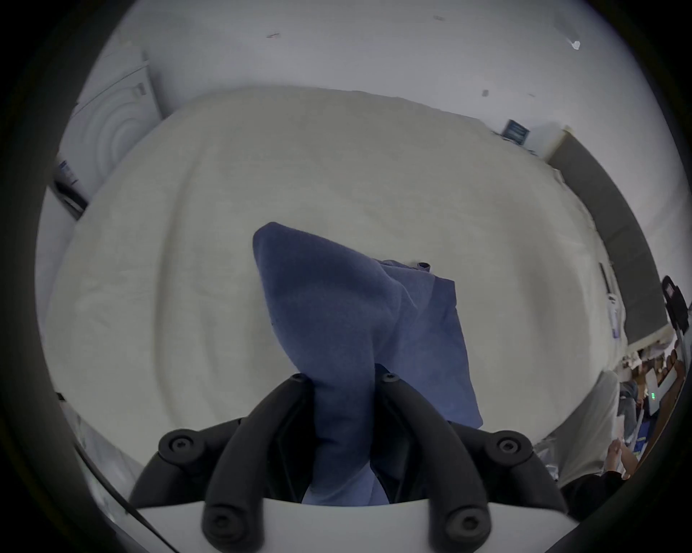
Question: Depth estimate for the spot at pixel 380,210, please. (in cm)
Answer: Depth: 29.5 centimeters.

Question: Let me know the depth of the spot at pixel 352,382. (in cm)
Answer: Looks like 8.6 centimeters.

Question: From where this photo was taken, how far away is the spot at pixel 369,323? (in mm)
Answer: Somewhere near 107 millimeters.

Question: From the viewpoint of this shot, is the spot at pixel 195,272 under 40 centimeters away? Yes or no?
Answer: yes

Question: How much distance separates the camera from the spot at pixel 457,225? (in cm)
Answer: Around 30.8 centimeters.

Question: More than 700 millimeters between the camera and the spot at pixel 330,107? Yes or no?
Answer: no

